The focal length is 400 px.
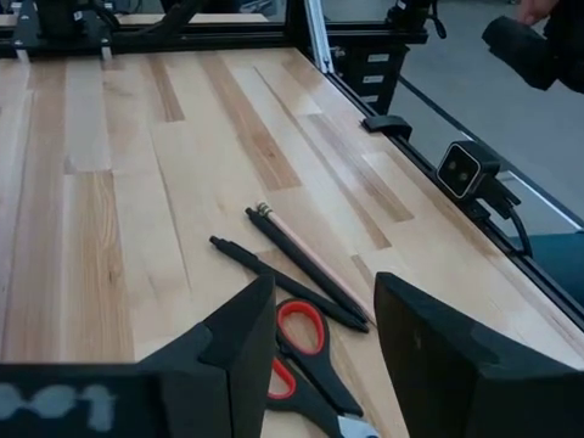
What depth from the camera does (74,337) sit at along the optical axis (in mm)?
254

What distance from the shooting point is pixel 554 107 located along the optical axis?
2.63 m

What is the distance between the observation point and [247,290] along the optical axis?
0.09m

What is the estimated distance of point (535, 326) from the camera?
0.30m

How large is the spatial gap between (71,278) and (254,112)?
304mm

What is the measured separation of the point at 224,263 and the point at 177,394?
28.2cm

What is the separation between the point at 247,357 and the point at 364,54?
773 millimetres

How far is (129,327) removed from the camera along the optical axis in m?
0.26

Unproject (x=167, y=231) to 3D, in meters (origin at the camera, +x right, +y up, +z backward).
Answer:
(-0.106, -0.011, -0.335)

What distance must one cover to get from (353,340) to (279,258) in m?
0.09

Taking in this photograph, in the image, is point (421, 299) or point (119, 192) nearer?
point (421, 299)

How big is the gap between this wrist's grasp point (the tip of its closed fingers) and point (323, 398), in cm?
15.2

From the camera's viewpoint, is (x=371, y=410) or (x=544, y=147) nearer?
(x=371, y=410)

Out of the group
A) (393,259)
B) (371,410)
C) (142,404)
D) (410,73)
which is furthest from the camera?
(410,73)

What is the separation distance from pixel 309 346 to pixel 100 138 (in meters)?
0.32

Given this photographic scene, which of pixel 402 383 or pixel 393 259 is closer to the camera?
pixel 402 383

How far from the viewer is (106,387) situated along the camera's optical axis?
0.113ft

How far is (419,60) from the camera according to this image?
305.0cm

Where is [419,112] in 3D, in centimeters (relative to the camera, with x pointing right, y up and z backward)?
(79.4, 66.4, -245.8)

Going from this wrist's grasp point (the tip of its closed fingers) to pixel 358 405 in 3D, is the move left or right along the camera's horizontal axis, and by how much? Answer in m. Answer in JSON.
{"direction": "right", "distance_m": 0.029}

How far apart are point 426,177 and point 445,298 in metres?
0.17

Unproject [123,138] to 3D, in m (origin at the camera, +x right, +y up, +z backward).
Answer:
(-0.184, 0.088, -0.431)

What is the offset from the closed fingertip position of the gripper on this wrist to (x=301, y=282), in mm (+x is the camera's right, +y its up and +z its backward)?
(-3, -30, -200)

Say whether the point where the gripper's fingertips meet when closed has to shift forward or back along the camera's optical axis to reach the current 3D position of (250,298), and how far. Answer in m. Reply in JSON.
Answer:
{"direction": "back", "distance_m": 0.022}

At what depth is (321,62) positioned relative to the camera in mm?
627

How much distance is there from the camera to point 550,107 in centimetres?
262.7

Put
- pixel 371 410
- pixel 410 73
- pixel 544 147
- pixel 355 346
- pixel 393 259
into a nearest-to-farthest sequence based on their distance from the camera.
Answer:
pixel 371 410 < pixel 355 346 < pixel 393 259 < pixel 544 147 < pixel 410 73
